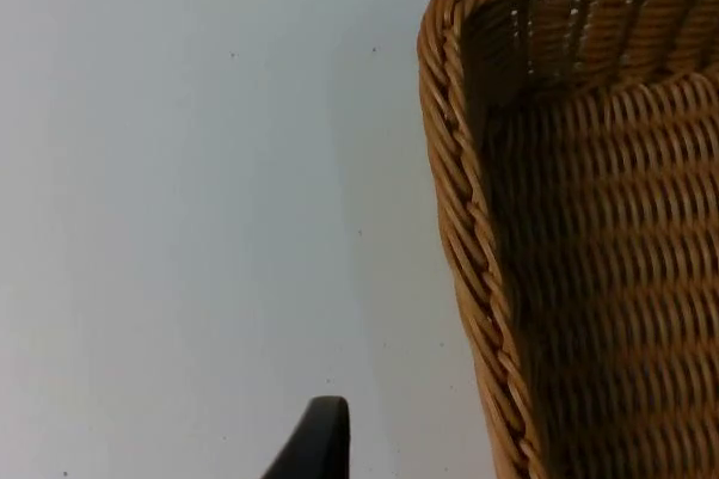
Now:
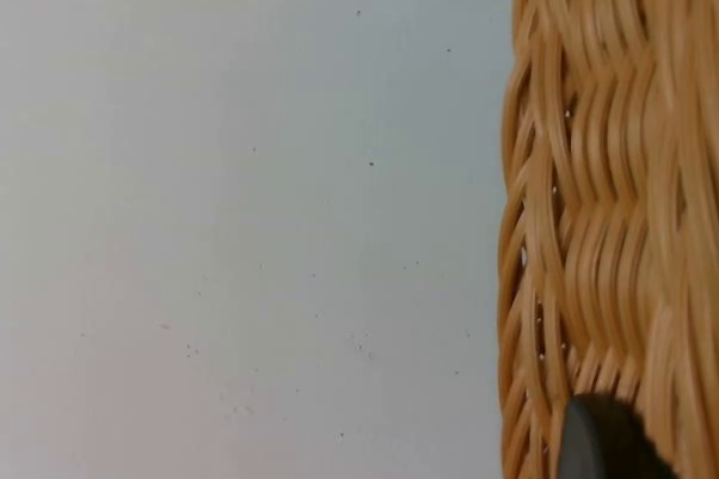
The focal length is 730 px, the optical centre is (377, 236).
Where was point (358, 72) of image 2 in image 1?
hidden
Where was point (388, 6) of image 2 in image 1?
hidden
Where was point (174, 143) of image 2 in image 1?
[297, 241]
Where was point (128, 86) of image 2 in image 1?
[249, 199]
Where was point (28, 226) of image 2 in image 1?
[180, 340]
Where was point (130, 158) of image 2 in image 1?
[259, 262]
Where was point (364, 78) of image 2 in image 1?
hidden
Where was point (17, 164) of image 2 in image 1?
[165, 287]
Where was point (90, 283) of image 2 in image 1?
[240, 385]
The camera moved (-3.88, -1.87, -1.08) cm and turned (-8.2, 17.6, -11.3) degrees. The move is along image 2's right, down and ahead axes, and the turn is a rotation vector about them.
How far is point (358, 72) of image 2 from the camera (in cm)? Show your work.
Same point in image 1: hidden, so can't triangulate
Estimated depth ≈ 31.2 cm
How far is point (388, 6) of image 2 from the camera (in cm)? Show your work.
Same point in image 1: hidden, so can't triangulate
Estimated depth ≈ 31.9 cm
